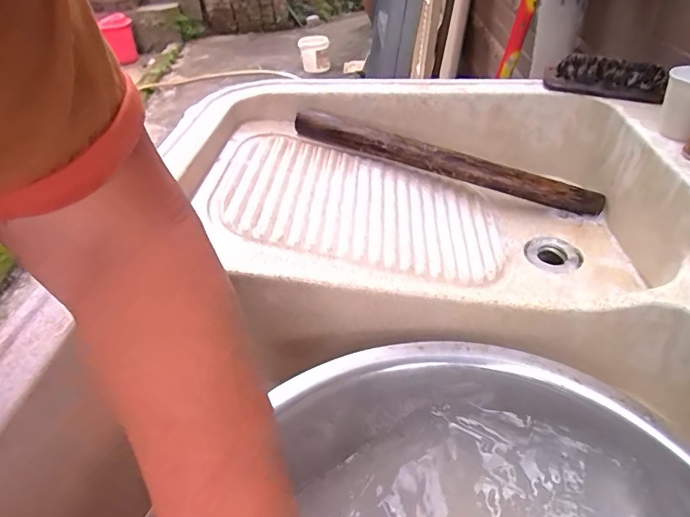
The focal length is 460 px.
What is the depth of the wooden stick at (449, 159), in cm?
59.2
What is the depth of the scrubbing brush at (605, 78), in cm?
58.1
